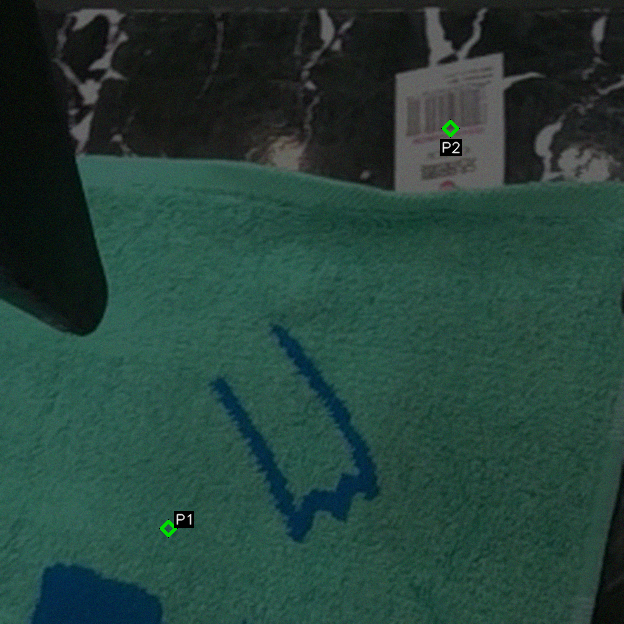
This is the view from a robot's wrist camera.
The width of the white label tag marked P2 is 3.1 centimeters.
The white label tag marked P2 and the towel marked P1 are 13.3 centimeters apart.
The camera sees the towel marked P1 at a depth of 25.0 centimeters.
